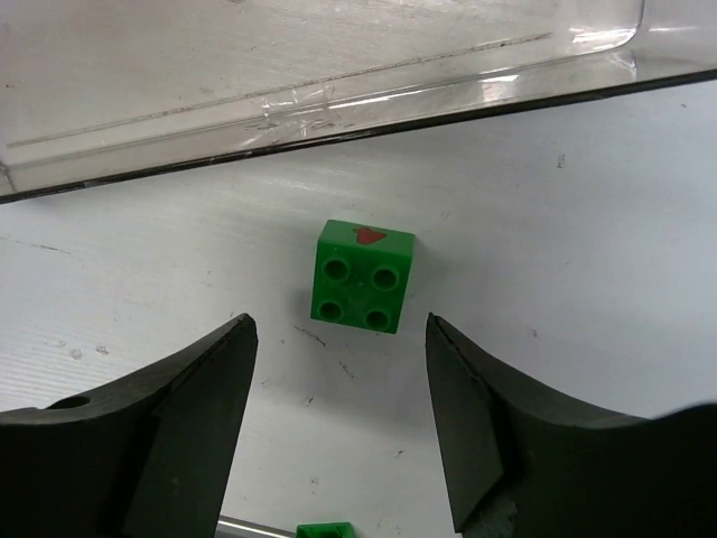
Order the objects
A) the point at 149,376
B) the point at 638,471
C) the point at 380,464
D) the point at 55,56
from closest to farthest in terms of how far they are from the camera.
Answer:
the point at 638,471, the point at 149,376, the point at 55,56, the point at 380,464

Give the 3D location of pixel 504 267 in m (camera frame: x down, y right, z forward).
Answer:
(-0.003, 0.053, 0.159)

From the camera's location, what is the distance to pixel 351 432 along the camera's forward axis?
20.8 centimetres

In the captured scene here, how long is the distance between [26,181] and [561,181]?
7.69 inches

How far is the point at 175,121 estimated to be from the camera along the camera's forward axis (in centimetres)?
14.9

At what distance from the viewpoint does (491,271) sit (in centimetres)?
16.1

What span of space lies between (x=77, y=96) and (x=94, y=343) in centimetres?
11.0

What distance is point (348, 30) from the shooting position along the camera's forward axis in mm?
129

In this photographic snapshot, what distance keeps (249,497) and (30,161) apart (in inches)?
7.67

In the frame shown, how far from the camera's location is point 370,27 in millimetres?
128

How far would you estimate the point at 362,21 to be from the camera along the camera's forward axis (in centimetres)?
12.8

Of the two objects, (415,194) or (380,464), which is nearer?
(415,194)

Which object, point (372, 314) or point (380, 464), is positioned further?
point (380, 464)

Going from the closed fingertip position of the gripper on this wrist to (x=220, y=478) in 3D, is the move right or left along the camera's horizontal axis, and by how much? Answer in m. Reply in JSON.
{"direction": "left", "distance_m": 0.030}

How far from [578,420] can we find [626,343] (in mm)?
126

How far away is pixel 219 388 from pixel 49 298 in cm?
13.3

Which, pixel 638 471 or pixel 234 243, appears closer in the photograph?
pixel 638 471

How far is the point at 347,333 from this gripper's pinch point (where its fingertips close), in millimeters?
33

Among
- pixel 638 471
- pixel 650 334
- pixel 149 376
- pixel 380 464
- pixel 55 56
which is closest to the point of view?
pixel 638 471

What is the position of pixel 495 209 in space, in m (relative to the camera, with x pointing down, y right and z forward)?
(-0.023, 0.047, 0.149)

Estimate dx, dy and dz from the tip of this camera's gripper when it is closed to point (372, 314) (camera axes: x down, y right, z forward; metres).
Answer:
(-0.003, 0.011, 0.007)

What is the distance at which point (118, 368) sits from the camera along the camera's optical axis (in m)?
0.21

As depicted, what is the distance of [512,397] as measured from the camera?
0.264 ft

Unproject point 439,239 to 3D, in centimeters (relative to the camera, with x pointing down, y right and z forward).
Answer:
(-1.3, 2.9, 15.7)

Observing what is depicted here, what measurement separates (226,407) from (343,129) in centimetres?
9.2

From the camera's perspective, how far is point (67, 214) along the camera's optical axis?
0.17m

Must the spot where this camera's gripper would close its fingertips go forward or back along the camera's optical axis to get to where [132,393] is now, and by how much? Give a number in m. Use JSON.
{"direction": "back", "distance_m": 0.069}
